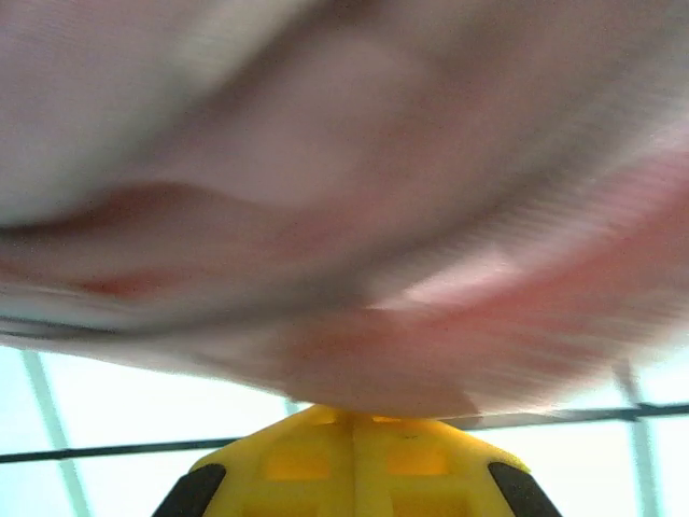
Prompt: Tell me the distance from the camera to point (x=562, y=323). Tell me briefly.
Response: Approximately 11.4 centimeters.

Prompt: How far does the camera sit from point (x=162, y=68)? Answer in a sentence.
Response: I'd estimate 11.9 centimeters.

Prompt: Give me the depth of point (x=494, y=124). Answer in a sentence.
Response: It's about 10.9 centimeters away.

